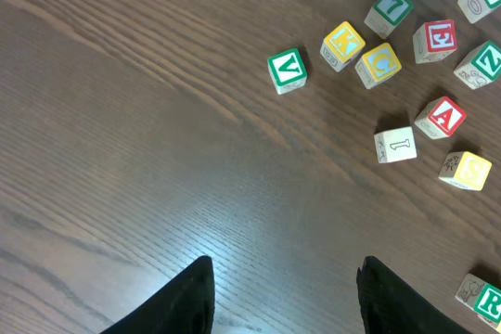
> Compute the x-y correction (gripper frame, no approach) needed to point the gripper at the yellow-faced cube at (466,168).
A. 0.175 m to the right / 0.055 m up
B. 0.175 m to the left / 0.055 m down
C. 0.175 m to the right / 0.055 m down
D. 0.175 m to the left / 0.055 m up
C
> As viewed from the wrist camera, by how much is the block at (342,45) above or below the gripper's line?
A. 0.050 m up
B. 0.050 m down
A
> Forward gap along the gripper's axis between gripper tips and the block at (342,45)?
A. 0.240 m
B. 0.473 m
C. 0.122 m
A
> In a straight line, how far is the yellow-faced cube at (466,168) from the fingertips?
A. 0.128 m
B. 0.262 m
B
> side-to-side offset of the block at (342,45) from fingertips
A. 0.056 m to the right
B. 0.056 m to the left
A
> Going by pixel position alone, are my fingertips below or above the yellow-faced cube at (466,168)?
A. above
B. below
B
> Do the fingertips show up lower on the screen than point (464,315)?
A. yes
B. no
B
